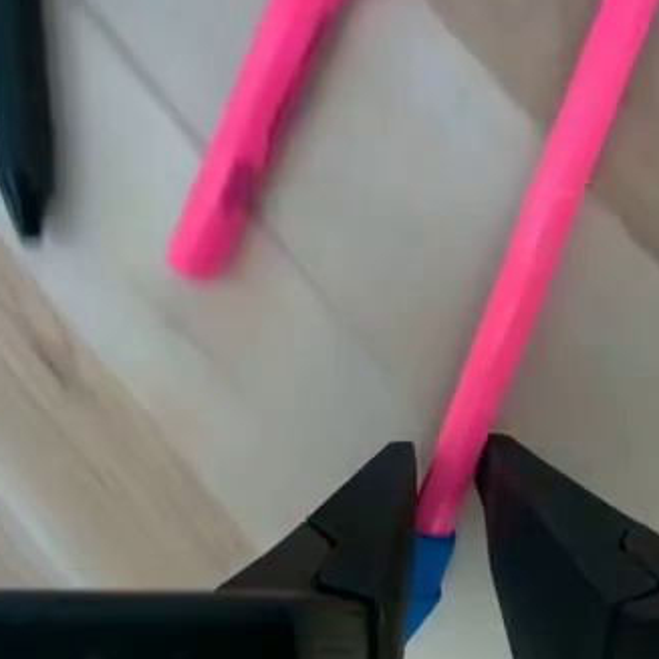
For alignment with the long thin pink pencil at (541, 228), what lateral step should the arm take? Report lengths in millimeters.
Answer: right: 8
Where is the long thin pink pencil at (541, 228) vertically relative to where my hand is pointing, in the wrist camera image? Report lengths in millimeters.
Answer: up: 43
